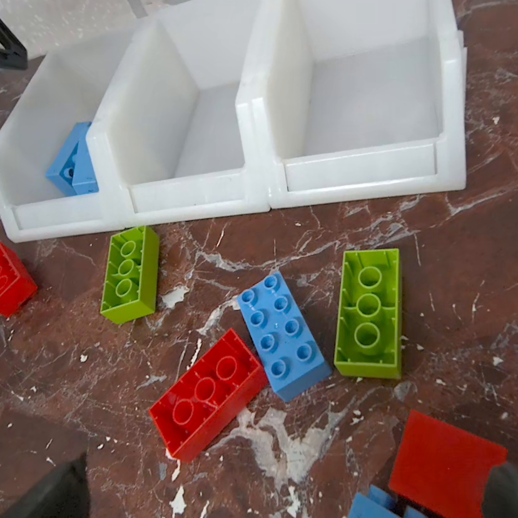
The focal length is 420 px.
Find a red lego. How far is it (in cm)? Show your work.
Location: (222, 383)
Edges: (183, 374), (231, 420)
Size in pixels = sqrt((231 - 183)**2 + (420 - 374)**2) = 66 px
Real size ~ 3.7 cm
Distance from the camera = focal length * real size / size in pixels = 420 * 3.7 / 66 = 23.5 cm
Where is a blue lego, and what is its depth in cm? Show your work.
Location: (297, 367)
Edges: (253, 287), (307, 388)
Size in pixels = sqrt((307 - 253)**2 + (388 - 287)**2) = 115 px
Real size ~ 6.5 cm
Distance from the camera = focal length * real size / size in pixels = 420 * 6.5 / 115 = 23.7 cm
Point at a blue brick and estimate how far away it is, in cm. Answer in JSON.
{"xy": [59, 174], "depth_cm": 38.1}
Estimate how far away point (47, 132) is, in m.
0.395
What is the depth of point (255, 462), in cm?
22.9
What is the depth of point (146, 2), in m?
0.582
